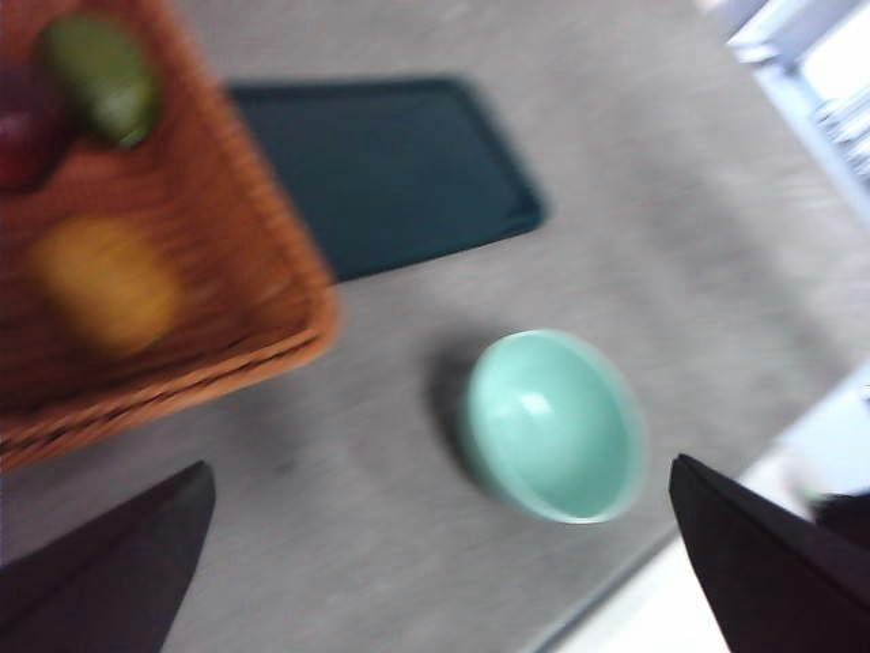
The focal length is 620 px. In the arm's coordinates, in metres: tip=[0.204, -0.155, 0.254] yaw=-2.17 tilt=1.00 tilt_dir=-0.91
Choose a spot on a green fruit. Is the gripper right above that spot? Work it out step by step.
Green fruit: at (95, 60)
Going straight down, the gripper lands at: (243, 623)
Gap right in the image ≈ -0.132 m
Gap up in the image ≈ 0.252 m
Image right, in the arm's axes = (cos(yaw), sin(yaw)) = (cos(-2.17), sin(-2.17)) = (-0.564, -0.826)
Image up, in the arm's axes = (-sin(yaw), cos(yaw)) = (0.826, -0.564)
Move = gap right · image right + gap up · image up = -0.132 · (-0.564, -0.826) + 0.252 · (0.826, -0.564) = (0.283, -0.033) m
Target = tip + move = (0.204, -0.155) + (0.283, -0.033) = (0.487, -0.188) m
Distance to move = √(0.283² + (-0.033)²) = 0.285 m
Lined up (within 0.02 m)? 0.285 ≥ 0.02, so no
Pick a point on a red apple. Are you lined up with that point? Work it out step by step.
Red apple: at (37, 132)
Going straight down, the gripper lands at: (243, 623)
Gap right in the image ≈ -0.143 m
Gap up in the image ≈ 0.199 m
Image right, in the arm's axes = (cos(yaw), sin(yaw)) = (cos(-2.17), sin(-2.17)) = (-0.564, -0.826)
Image up, in the arm's axes = (-sin(yaw), cos(yaw)) = (0.826, -0.564)
Move = gap right · image right + gap up · image up = -0.143 · (-0.564, -0.826) + 0.199 · (0.826, -0.564) = (0.245, 0.006) m
Target = tip + move = (0.204, -0.155) + (0.245, 0.006) = (0.449, -0.149) m
Distance to move = √(0.245² + 0.006²) = 0.245 m
Lined up (within 0.02 m)? 0.245 ≥ 0.02, so no
